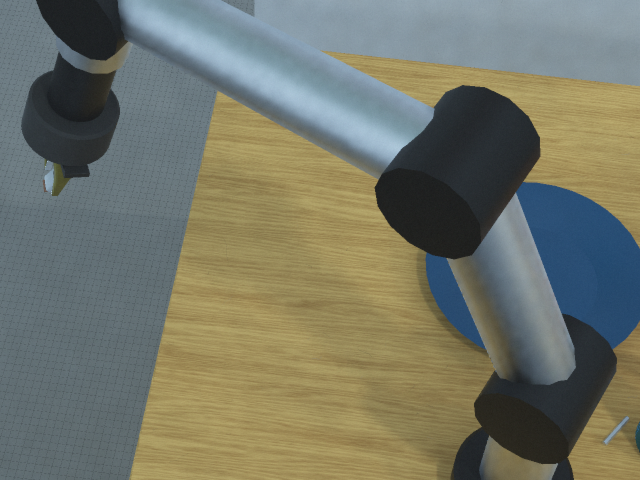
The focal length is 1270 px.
Input: Please estimate how far the point at [569, 465] lies from the point at [256, 446].
Options: 28 centimeters | 16 centimeters
Output: 28 centimeters
Input: Tell me which of the point at [39, 377] and the point at [562, 474] is more distant from the lens.
Options: the point at [562, 474] | the point at [39, 377]
Output: the point at [39, 377]
Input: What depth does the camera see the point at [172, 445] at?
Options: 69 centimeters | 116 centimeters | 196 centimeters
Output: 116 centimeters
Input: Determine whether the point at [569, 465] or the point at [186, 146] is closer to the camera.
Options: the point at [569, 465] | the point at [186, 146]
Output: the point at [569, 465]
Input: Along the viewing direction, how far away is the point at [256, 446]?
Options: 187 centimeters | 72 centimeters | 116 centimeters
Output: 116 centimeters
Input: Depth of the point at [621, 340] from the viewer?
Options: 66 centimeters | 122 centimeters
Output: 122 centimeters
Input: For the log: distance between the point at [172, 445] and the point at [39, 377]?
Options: 92 centimeters | 156 centimeters | 55 centimeters | 264 centimeters
Output: 92 centimeters
